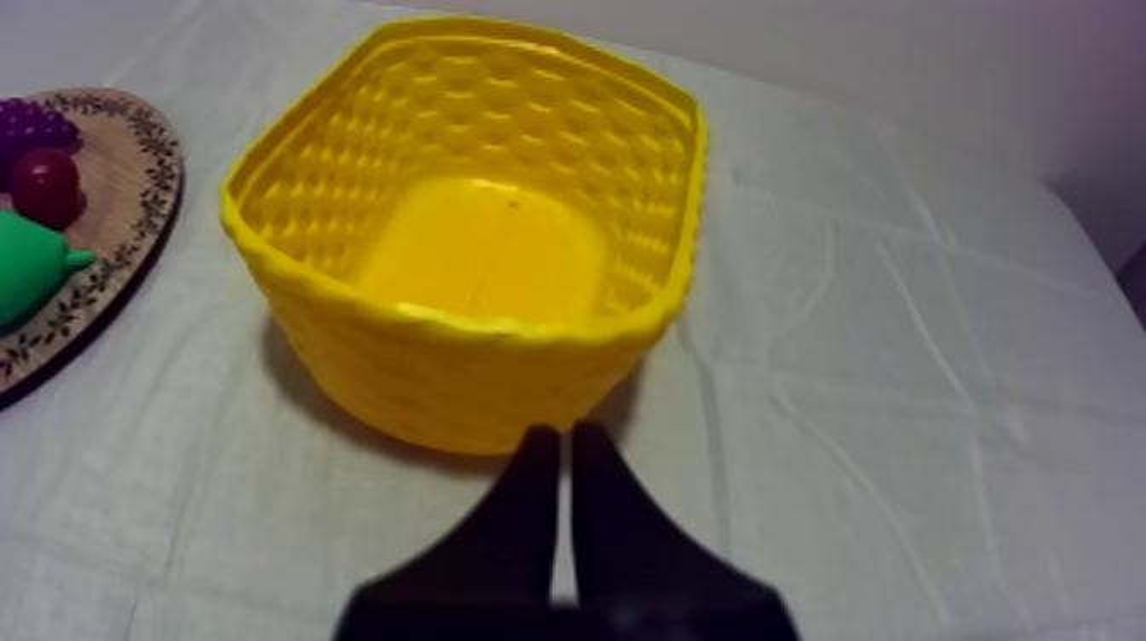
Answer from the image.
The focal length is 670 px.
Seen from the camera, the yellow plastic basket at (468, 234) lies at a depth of 37.2 cm.
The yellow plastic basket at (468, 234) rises 10.7 cm from the tabletop.
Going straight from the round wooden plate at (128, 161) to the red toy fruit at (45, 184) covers 6.8 cm.
